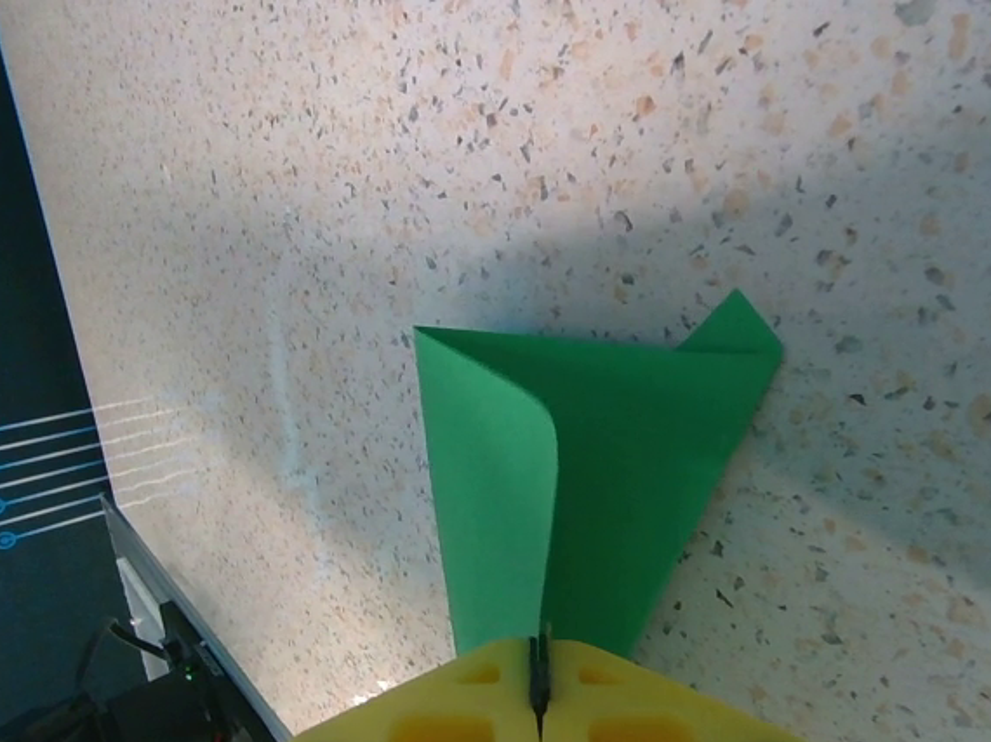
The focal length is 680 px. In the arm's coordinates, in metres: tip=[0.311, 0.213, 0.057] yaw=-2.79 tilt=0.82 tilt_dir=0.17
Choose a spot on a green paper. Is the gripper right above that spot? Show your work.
Green paper: at (583, 452)
Spot straight below the gripper: (736, 551)
Error right in the image ≈ -0.017 m
Error up in the image ≈ 0.021 m
Image right, in the arm's axes = (cos(yaw), sin(yaw)) = (cos(-2.79), sin(-2.79)) = (-0.939, -0.344)
Image up, in the arm's axes = (-sin(yaw), cos(yaw)) = (0.344, -0.939)
Move = error right · image right + error up · image up = -0.017 · (-0.939, -0.344) + 0.021 · (0.344, -0.939) = (0.023, -0.014) m
Goal = tip + move = (0.311, 0.213) + (0.023, -0.014) = (0.334, 0.199) m
Length of the move = √(0.023² + (-0.014)²) = 0.027 m
Lined up (within 0.02 m)? 0.027 ≥ 0.02, so no
